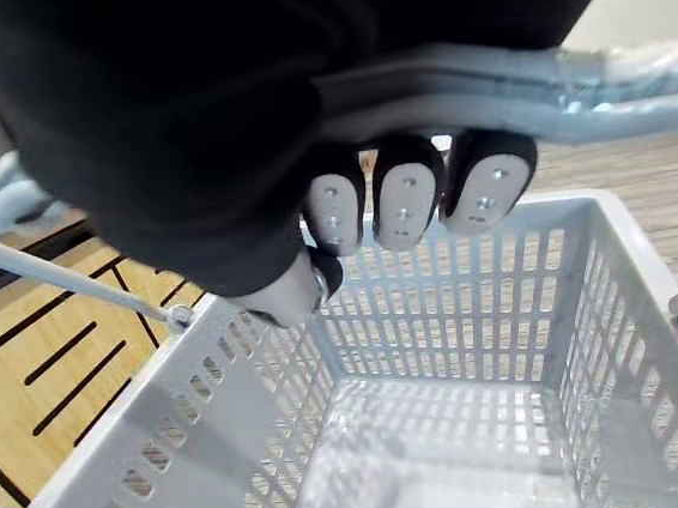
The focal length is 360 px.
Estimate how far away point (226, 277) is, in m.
0.08
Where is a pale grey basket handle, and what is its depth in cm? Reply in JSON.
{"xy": [605, 73], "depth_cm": 5.9}
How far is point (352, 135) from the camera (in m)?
0.07
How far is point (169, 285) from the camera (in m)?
1.21
